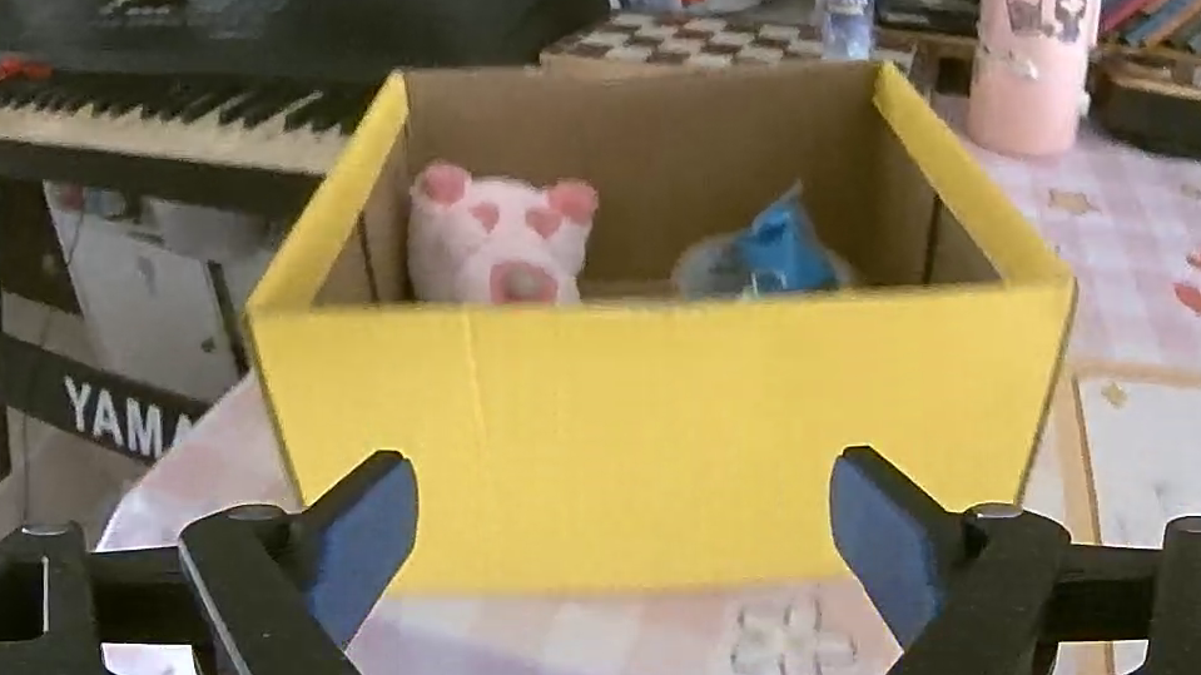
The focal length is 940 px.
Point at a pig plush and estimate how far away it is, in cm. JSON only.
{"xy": [501, 233], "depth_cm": 38.9}
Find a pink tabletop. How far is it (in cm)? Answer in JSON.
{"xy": [1187, 381], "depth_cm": 38.4}
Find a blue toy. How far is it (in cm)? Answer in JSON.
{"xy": [780, 256], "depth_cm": 39.3}
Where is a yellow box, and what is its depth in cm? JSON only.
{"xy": [661, 418], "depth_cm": 25.9}
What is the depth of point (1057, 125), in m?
0.601
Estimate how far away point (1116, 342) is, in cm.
41.5
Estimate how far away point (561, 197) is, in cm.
41.9
